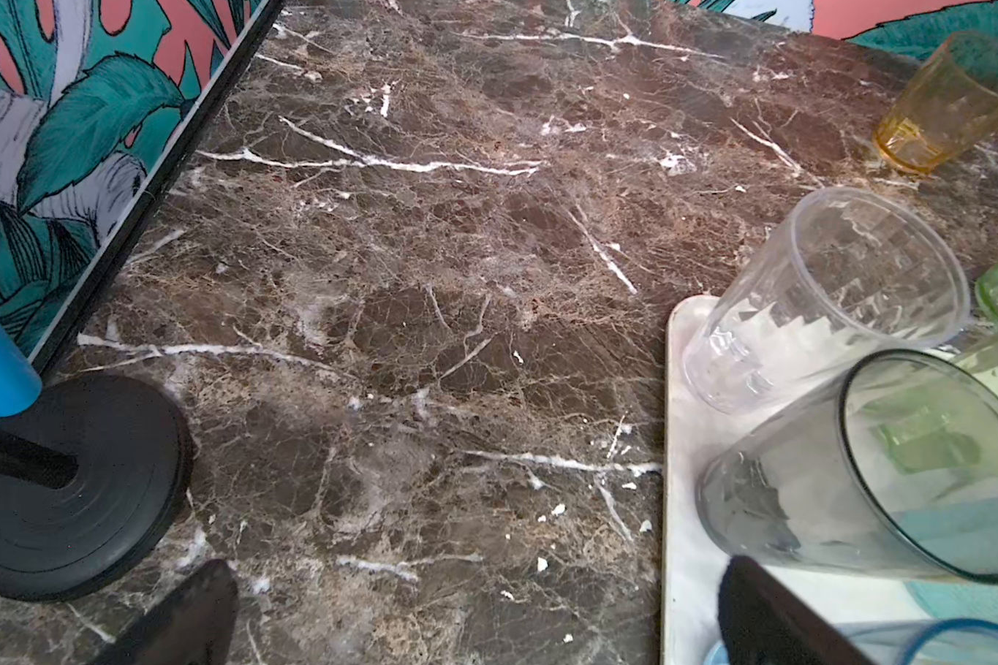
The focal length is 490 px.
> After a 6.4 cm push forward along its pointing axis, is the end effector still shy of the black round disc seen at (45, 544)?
yes
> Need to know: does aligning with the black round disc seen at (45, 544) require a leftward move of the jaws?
yes
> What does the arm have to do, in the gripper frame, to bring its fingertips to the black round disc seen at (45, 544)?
22.2 cm to the left / 13.1 cm down / 11.3 cm forward
